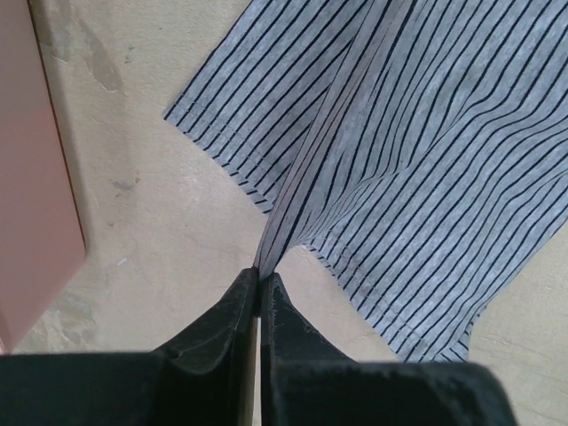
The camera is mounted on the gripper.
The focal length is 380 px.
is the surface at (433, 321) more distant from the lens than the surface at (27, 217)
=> yes
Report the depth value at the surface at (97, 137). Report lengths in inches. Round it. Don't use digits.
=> eight inches
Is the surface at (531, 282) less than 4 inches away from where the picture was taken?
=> no
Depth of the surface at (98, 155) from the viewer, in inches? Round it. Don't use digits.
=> eight inches
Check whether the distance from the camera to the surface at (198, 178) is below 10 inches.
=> yes
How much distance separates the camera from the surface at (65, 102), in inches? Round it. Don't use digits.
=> eight inches
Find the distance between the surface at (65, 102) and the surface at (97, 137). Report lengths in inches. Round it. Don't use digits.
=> one inch
